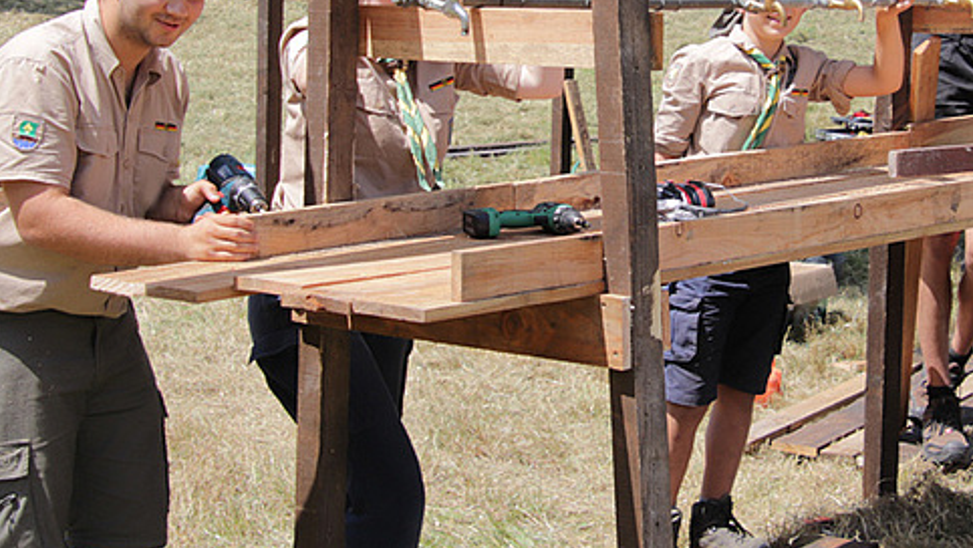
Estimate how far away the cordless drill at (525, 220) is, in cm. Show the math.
Edges: (462, 225), (585, 218)
True size ~ 25.9 cm
Size in the image = sqrt((585 - 462)**2 + (225 - 218)**2) = 123 px
Focal length ~ 1450 px
Distance from the camera = focal length * true size / size in the image = 1450 * 25.9 / 123 = 305.3 cm
